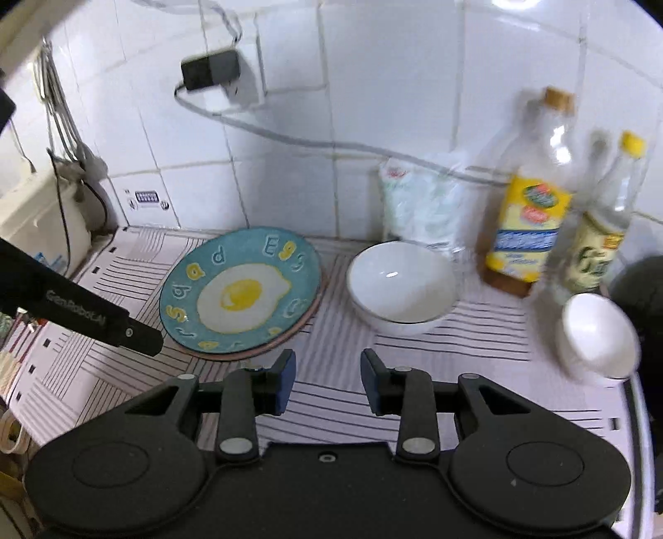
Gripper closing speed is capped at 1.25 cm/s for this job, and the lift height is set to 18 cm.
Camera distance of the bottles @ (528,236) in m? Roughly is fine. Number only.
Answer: 0.29
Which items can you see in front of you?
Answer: I can see a blue plate, two white bowls, two bottles, a plastic bag, a power plug with cables and a patterned mat.
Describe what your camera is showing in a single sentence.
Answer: A black gripper is held over a tiled kitchen counter with a line-patterned mat, where a decorated plate, two white bowls, a plastic bag and two bottles are set out.
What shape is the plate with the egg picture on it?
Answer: It is round.
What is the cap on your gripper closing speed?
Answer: 1.25 cm/s
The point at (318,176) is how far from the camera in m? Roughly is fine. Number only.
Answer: 0.40
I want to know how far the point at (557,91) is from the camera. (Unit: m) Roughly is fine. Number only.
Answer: 0.19
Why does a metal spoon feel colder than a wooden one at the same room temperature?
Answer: Metal conducts heat away from your skin faster than wood does.
